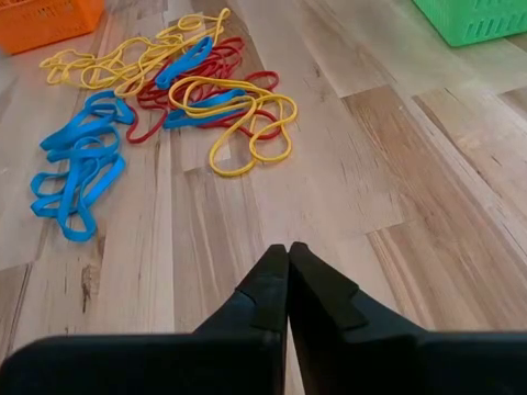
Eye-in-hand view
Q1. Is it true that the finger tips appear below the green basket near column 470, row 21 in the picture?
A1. yes

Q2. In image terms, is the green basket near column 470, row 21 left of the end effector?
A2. no

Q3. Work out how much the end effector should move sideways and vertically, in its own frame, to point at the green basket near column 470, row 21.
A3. right by 5.6 in / up by 3.4 in

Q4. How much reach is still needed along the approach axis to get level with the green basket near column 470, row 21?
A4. approximately 7.3 in

